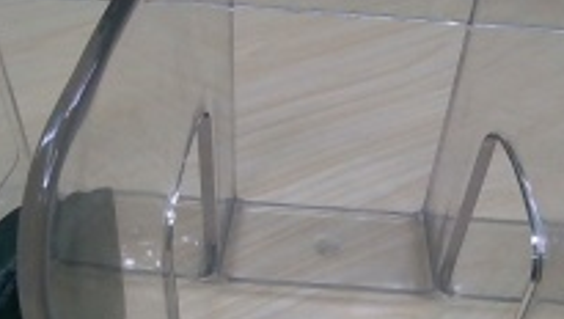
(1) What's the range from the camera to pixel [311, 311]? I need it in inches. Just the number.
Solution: 8.1
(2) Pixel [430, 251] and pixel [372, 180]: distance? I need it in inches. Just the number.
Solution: 1.8
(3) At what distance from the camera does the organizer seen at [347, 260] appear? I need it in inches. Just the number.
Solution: 8.8
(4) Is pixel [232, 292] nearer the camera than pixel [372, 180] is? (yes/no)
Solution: yes
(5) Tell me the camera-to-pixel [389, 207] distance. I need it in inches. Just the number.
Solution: 9.7
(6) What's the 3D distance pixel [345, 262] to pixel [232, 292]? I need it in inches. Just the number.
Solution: 1.7
